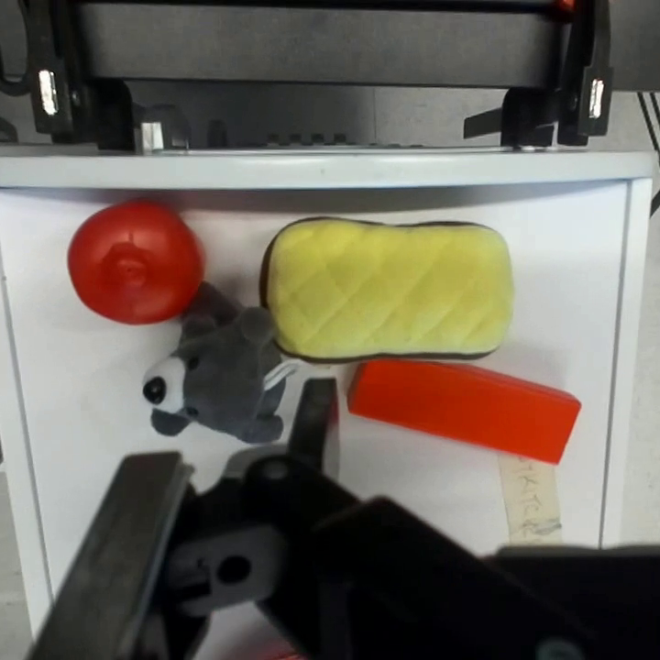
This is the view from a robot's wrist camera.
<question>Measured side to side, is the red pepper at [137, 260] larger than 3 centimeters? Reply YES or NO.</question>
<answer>YES</answer>
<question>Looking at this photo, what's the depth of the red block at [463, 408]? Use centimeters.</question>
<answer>26.9 centimeters</answer>
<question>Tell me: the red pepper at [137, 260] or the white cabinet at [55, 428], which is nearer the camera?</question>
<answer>the red pepper</answer>
